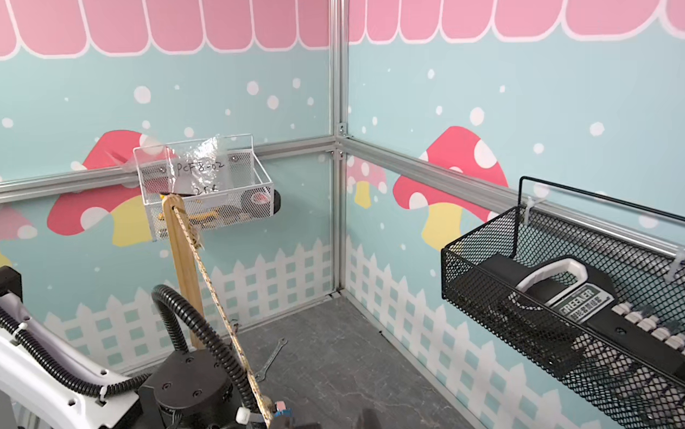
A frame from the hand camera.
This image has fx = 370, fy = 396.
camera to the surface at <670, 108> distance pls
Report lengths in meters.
0.434 m
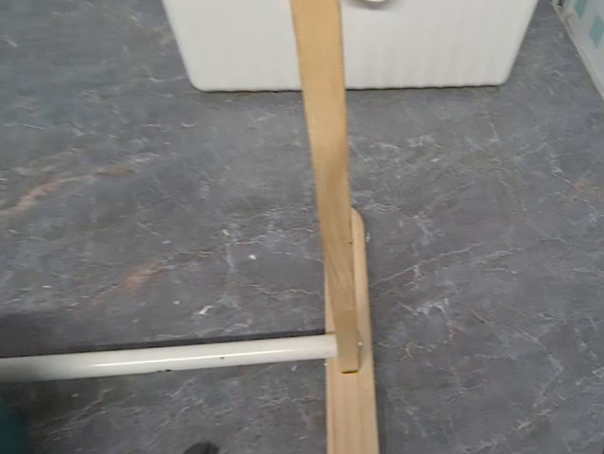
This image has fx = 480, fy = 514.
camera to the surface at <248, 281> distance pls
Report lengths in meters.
0.361 m
